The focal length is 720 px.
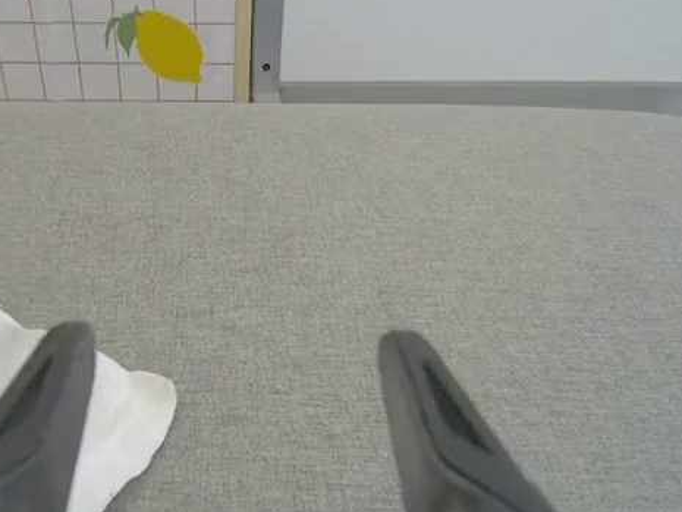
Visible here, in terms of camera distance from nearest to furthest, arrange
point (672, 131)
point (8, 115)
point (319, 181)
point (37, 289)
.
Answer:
point (37, 289) < point (319, 181) < point (8, 115) < point (672, 131)

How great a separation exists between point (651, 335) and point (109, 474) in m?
0.20

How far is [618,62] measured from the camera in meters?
1.17

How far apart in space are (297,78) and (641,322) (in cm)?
87.1

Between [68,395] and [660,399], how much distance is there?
9.03 inches

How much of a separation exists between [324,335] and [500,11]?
3.082ft

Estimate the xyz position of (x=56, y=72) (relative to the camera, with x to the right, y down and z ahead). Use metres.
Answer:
(-0.351, -0.229, 0.865)

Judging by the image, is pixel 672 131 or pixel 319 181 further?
pixel 672 131

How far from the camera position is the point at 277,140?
38.4 centimetres

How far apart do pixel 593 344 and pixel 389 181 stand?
0.12m

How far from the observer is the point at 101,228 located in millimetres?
291

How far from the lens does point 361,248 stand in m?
0.30

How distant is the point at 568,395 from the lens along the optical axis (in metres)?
0.26

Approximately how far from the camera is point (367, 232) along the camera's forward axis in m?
0.31

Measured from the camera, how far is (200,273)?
27.3cm

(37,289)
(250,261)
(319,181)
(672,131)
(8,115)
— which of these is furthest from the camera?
(672,131)

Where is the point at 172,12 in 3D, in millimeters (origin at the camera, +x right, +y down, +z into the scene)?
(-198, -289, 849)

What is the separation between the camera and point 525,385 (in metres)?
0.26

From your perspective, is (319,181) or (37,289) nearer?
(37,289)

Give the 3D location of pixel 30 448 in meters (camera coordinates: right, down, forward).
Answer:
(-0.033, 0.021, 0.074)

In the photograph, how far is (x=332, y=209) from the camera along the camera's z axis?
12.78 inches

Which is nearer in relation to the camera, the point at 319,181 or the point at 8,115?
the point at 319,181

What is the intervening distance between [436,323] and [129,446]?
0.396 ft
